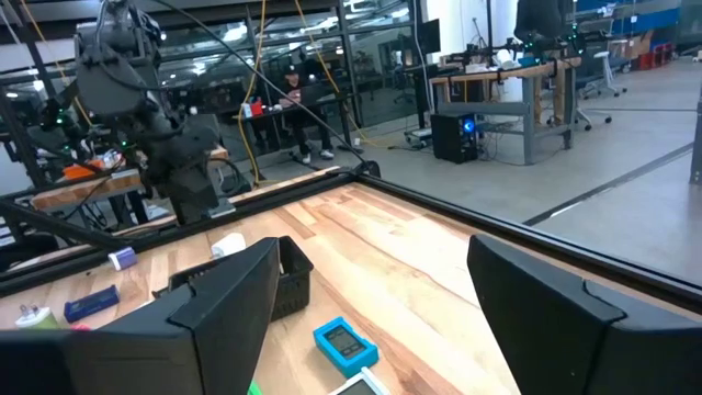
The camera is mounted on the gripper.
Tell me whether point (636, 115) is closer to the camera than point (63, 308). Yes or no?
no

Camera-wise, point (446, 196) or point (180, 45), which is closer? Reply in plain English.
The closer one is point (446, 196).

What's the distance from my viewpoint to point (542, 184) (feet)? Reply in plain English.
I'd say 9 ft.

